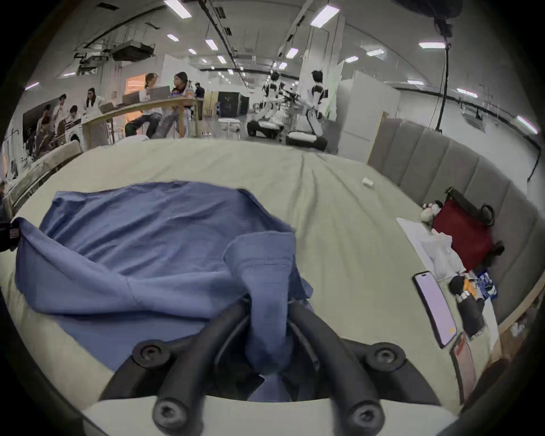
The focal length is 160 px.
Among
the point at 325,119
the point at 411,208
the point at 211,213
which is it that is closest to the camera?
the point at 211,213

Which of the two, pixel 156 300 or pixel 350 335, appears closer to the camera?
pixel 156 300

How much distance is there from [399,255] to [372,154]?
81.1 centimetres

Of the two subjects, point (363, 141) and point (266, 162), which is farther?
point (363, 141)

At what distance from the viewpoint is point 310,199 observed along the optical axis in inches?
14.35

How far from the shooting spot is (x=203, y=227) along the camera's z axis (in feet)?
0.727

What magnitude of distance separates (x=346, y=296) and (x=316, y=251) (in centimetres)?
8.3

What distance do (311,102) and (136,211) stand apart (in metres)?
2.703

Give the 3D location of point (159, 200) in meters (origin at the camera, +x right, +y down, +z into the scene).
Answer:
(-0.208, -0.032, 0.250)

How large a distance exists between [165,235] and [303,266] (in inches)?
7.92

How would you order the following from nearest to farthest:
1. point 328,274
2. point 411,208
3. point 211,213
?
1. point 328,274
2. point 211,213
3. point 411,208

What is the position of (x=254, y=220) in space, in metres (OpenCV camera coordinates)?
(-0.028, 0.003, 0.253)

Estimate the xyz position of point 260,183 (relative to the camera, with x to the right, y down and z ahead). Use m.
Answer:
(-0.031, -0.085, 0.390)

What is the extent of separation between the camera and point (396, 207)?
0.434 m

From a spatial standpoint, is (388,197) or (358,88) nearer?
(388,197)

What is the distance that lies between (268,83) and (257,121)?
2.817 feet

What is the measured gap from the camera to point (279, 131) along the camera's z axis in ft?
10.396

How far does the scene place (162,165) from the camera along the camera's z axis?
410 millimetres

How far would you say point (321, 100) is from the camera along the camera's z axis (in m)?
2.107

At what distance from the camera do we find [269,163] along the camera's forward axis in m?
0.520

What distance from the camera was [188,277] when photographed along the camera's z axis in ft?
0.435

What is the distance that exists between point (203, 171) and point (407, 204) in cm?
72.5

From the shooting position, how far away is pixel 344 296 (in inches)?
7.21
